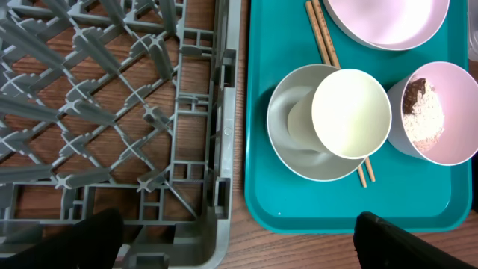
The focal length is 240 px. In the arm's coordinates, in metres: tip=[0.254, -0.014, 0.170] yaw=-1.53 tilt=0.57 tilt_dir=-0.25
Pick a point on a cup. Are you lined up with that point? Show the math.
Cup: at (351, 112)
Going straight down, the gripper lands at: (217, 191)
Offset right in the picture: about 0.118 m
Offset up in the picture: about 0.065 m
Picture right, in the arm's axes = (cos(yaw), sin(yaw)) = (cos(-1.53), sin(-1.53)) = (0.041, -0.999)
Picture up, in the arm's axes = (-sin(yaw), cos(yaw)) = (0.999, 0.041)
Move = offset right * picture right + offset up * picture up = 0.118 * (0.041, -0.999) + 0.065 * (0.999, 0.041) = (0.070, -0.115) m
Target = tip + move = (0.254, -0.014) + (0.070, -0.115) = (0.324, -0.129) m
Distance to move = sqrt(0.070^2 + (-0.115)^2) = 0.135 m
Lined up (within 0.02 m)? 0.135 >= 0.02, so no
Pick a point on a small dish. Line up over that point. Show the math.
Small dish: at (457, 105)
Going straight down, the gripper lands at: (217, 191)
Offset right in the picture: about 0.302 m
Offset up in the picture: about 0.091 m
Picture right, in the arm's axes = (cos(yaw), sin(yaw)) = (cos(-1.53), sin(-1.53)) = (0.041, -0.999)
Picture up, in the arm's axes = (-sin(yaw), cos(yaw)) = (0.999, 0.041)
Move = offset right * picture right + offset up * picture up = 0.302 * (0.041, -0.999) + 0.091 * (0.999, 0.041) = (0.103, -0.298) m
Target = tip + move = (0.254, -0.014) + (0.103, -0.298) = (0.357, -0.312) m
Distance to move = sqrt(0.103^2 + (-0.298)^2) = 0.315 m
Lined up before the move (within 0.02 m)? 0.315 >= 0.02, so no
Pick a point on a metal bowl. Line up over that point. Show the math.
Metal bowl: at (284, 142)
Going straight down, the gripper lands at: (217, 191)
Offset right in the picture: about 0.085 m
Offset up in the picture: about 0.043 m
Picture right, in the arm's axes = (cos(yaw), sin(yaw)) = (cos(-1.53), sin(-1.53)) = (0.041, -0.999)
Picture up, in the arm's axes = (-sin(yaw), cos(yaw)) = (0.999, 0.041)
Move = offset right * picture right + offset up * picture up = 0.085 * (0.041, -0.999) + 0.043 * (0.999, 0.041) = (0.046, -0.083) m
Target = tip + move = (0.254, -0.014) + (0.046, -0.083) = (0.300, -0.097) m
Distance to move = sqrt(0.046^2 + (-0.083)^2) = 0.095 m
Lined up before the move (within 0.02 m)? 0.095 >= 0.02, so no
